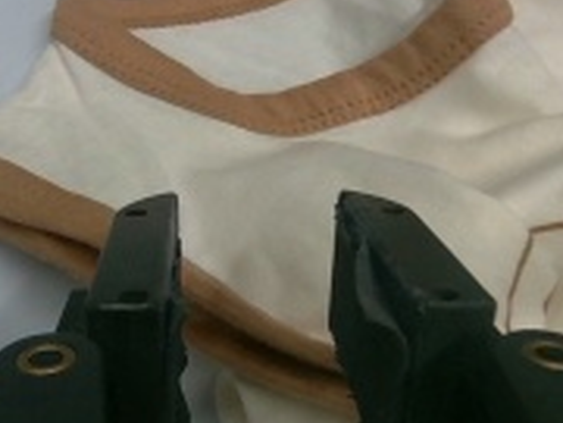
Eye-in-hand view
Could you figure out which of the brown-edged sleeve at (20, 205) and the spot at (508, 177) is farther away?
The spot at (508, 177).
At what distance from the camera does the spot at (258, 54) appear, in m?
0.178 m.
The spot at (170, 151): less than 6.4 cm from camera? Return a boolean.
False
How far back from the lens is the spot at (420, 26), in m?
0.187 m.
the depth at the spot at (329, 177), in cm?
15.0 cm.
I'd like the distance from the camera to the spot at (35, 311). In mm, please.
128 mm.
